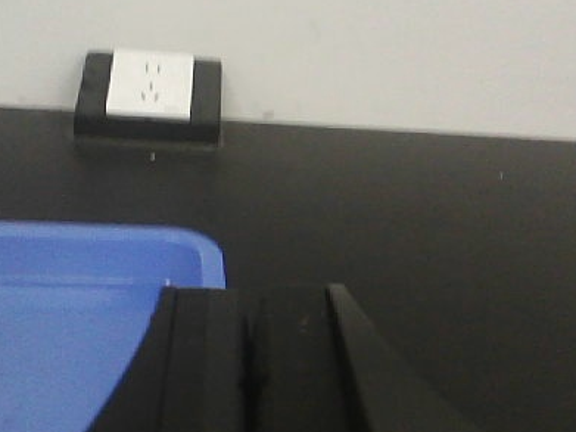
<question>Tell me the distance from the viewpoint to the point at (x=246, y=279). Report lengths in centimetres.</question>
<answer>The point at (x=246, y=279) sits about 51.4 cm away.</answer>
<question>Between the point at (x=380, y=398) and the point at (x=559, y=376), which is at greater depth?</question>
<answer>It's the point at (x=559, y=376).</answer>
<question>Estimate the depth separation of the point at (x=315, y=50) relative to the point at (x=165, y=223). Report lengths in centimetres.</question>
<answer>I'd say 22.9 cm.</answer>
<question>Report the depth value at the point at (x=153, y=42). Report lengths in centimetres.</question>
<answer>That's 78.2 cm.</answer>
